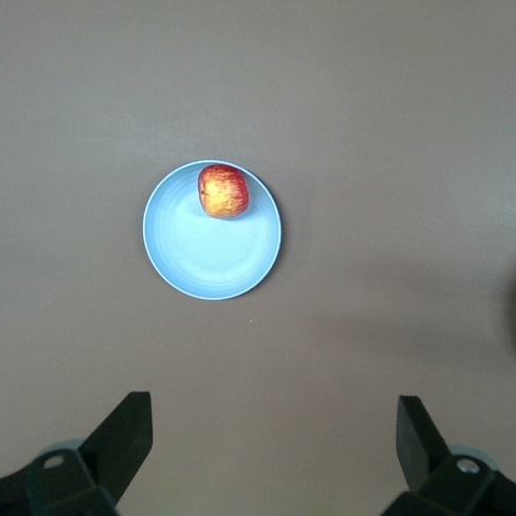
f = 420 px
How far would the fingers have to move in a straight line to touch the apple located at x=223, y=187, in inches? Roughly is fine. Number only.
17
